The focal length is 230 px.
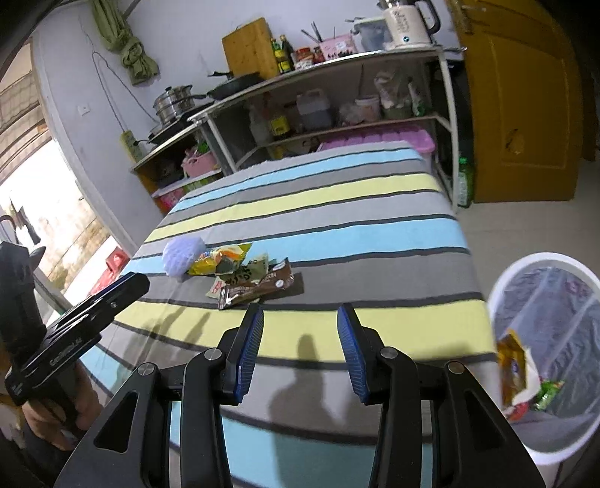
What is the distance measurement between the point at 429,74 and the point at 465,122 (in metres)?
0.339

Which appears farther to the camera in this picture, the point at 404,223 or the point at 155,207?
the point at 155,207

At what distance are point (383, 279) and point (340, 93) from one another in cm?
121.7

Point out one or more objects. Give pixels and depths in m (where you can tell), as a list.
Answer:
- brown wrapper (259, 287): 0.208 m
- white bin (543, 263)
- foam net (184, 255)

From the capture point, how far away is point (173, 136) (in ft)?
3.256

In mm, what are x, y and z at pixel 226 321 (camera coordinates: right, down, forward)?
(-71, 68, 212)

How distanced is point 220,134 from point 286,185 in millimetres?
793

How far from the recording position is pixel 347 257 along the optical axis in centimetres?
22.0

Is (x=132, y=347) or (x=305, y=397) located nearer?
(x=305, y=397)

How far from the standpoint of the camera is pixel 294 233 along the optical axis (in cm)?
27.7

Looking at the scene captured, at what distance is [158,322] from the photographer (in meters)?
0.242

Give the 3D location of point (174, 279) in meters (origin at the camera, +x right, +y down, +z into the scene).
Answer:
(-0.180, 0.038, 0.299)

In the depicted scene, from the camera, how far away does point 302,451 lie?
106 mm

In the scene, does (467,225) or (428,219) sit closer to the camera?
(428,219)

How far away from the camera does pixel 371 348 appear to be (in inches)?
3.21

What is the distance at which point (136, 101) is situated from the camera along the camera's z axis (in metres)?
1.064

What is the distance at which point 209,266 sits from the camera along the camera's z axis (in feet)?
0.826

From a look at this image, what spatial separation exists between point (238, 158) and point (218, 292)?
103.1 cm
